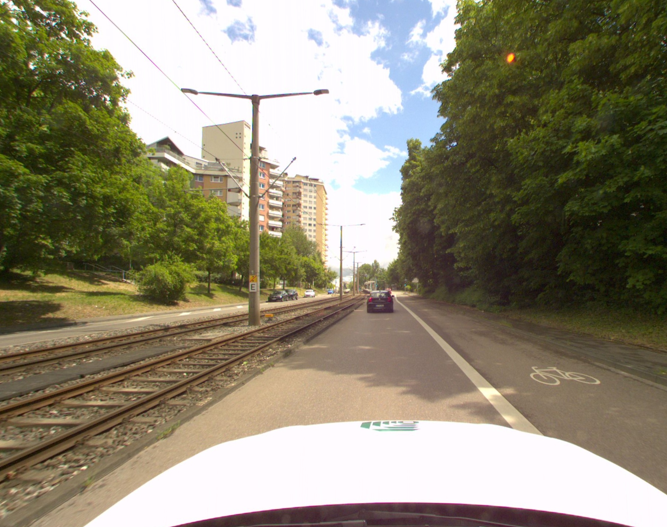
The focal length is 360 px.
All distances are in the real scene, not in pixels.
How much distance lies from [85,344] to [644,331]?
49.7 feet

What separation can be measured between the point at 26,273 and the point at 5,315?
680 inches

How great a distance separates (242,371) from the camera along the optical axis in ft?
22.9

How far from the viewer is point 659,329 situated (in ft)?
25.8

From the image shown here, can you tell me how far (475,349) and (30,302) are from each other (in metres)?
23.0

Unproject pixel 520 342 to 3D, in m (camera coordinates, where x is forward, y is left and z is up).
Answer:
(8.98, -5.08, -2.11)

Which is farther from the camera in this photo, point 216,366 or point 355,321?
point 355,321

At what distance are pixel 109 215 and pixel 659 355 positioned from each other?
19.8 metres

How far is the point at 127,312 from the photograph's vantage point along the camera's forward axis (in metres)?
24.7

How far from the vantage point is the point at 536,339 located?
9.29 metres

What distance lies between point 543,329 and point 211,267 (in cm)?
3521

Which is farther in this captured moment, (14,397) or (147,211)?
(147,211)

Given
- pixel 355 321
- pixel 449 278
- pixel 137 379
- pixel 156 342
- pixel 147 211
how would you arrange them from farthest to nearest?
pixel 449 278, pixel 147 211, pixel 355 321, pixel 156 342, pixel 137 379

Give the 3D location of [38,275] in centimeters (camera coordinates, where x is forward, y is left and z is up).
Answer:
(3131, 2223, -106)

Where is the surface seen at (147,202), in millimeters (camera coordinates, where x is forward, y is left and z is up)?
(18252, 8338, 2681)

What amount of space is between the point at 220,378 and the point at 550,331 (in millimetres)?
9374

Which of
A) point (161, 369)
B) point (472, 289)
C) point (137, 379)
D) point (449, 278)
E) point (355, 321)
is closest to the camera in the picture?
point (137, 379)

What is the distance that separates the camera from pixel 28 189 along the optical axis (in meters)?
14.3

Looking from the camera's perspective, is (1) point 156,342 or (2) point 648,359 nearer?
(2) point 648,359

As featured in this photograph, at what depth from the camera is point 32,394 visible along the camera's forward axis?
19.9 ft

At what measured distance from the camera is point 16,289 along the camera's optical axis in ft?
91.4

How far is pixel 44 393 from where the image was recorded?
553 cm

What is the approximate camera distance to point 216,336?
11926 mm
